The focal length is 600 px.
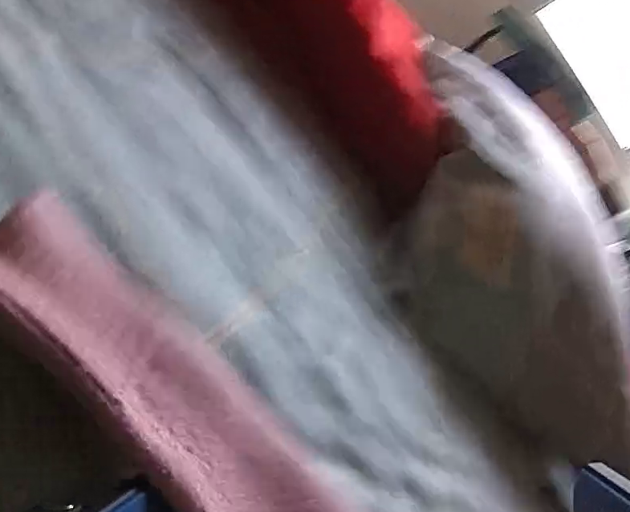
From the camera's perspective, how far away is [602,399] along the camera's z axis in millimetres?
584

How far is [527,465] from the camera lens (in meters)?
0.55

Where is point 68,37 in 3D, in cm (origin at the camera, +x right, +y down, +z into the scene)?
(-13.4, -11.9, 28.8)

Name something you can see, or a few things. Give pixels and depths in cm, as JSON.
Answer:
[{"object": "pink sleeve", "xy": [197, 420], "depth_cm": 13.9}]

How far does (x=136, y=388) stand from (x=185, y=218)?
0.524 ft

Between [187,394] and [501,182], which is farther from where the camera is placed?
[501,182]

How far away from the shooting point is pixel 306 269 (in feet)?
1.23

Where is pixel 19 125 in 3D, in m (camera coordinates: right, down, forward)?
(-0.113, -0.052, 0.205)

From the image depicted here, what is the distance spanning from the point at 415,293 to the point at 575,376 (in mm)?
212

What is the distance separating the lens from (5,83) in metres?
0.21

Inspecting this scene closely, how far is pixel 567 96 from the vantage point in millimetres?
1627

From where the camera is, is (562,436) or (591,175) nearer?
(562,436)

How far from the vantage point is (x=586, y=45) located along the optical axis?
2.17m

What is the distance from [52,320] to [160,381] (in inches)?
1.20

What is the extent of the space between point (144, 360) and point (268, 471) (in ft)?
0.14

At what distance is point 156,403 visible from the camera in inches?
5.23

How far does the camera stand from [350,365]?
0.34 m

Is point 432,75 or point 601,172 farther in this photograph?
point 601,172
